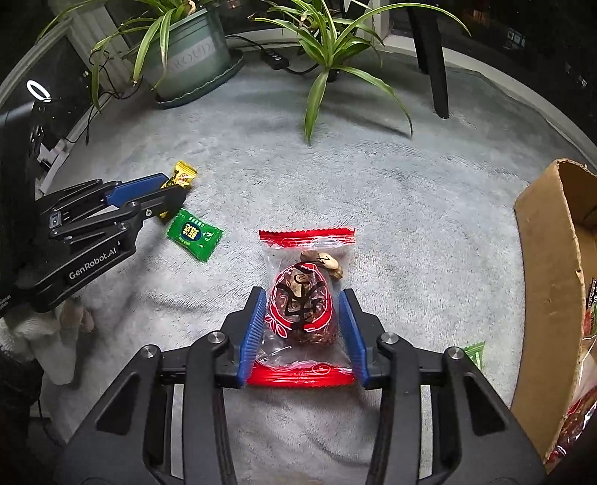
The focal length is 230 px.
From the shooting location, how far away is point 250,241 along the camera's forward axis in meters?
0.150

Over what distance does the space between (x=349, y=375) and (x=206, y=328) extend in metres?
0.092

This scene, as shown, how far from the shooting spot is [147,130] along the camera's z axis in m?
0.247

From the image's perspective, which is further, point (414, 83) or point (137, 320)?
point (414, 83)

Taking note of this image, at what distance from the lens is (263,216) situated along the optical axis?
155 mm

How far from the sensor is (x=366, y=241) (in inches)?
5.36

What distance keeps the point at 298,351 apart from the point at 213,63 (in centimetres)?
32.9

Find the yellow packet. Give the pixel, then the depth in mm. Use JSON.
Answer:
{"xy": [184, 172], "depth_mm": 172}

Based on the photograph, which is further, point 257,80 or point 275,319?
point 257,80

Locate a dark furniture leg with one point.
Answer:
(432, 56)

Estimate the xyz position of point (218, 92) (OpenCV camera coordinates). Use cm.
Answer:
(-10.5, -18.6, 24.3)

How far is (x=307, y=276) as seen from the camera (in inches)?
4.32

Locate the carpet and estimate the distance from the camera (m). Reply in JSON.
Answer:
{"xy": [239, 205], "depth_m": 0.163}

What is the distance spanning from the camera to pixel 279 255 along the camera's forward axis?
0.133 meters

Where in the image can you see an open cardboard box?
(548, 262)

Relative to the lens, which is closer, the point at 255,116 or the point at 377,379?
the point at 377,379

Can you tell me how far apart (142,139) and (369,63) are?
0.314 meters

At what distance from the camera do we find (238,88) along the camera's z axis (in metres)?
0.235

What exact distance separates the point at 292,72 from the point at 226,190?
179 millimetres

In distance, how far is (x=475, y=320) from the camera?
103 mm

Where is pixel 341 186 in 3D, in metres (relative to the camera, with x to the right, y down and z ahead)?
(0.029, -0.034, 0.154)
